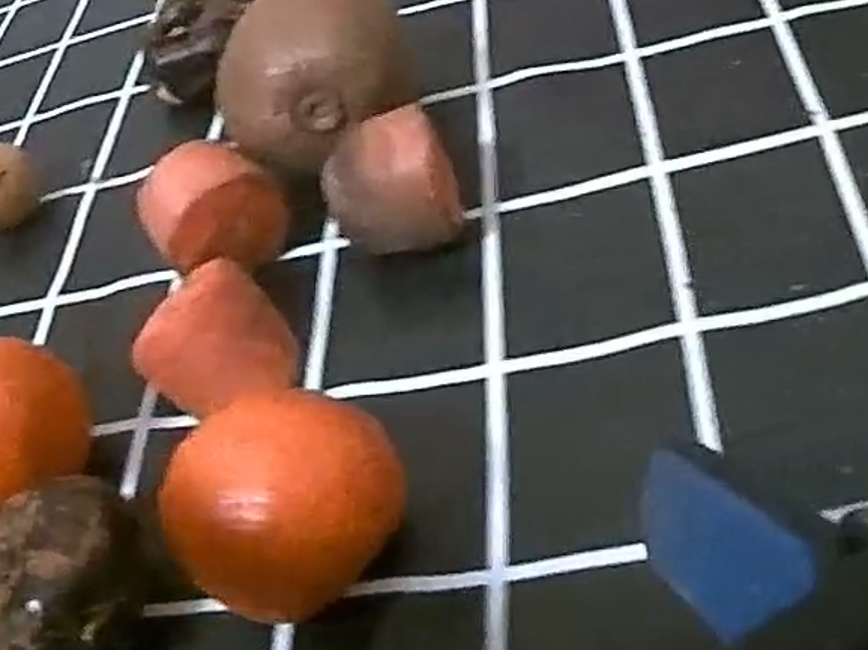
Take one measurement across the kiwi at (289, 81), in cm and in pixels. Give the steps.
Real size ≈ 4.8 cm
Edges: (229, 129), (389, 5)
Apparent size = √((389 - 229)² + (129 - 5)²) = 202 px
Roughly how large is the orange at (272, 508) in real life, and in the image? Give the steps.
Real size ≈ 4.0 cm
Edges: (198, 583), (368, 413)
Apparent size = √((368 - 198)² + (583 - 413)²) = 240 px
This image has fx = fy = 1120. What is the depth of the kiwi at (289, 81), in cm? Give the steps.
Distance = focal length × real size / apparent size = 1120 × 4.8 / 202 = 26.6 cm
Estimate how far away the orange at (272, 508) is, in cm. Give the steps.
Distance = focal length × real size / apparent size = 1120 × 4.0 / 240 = 18.7 cm
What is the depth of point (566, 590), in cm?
17.3
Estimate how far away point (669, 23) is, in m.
0.28
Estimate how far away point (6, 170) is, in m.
0.31
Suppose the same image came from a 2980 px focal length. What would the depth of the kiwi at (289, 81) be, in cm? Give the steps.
Distance = focal length × real size / apparent size = 2980 × 4.8 / 202 = 70.8 cm
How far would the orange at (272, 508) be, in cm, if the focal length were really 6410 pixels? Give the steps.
Distance = focal length × real size / apparent size = 6410 × 4.0 / 240 = 106.8 cm
